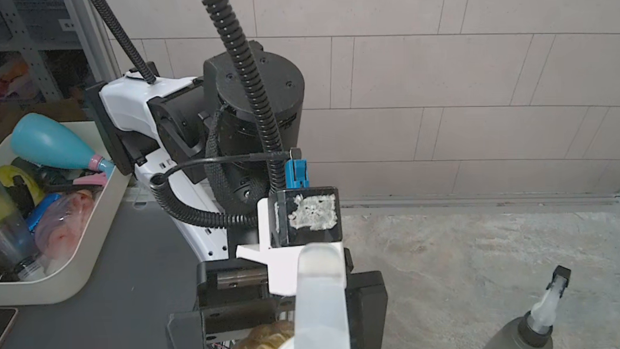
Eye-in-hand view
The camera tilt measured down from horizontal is 44 deg.
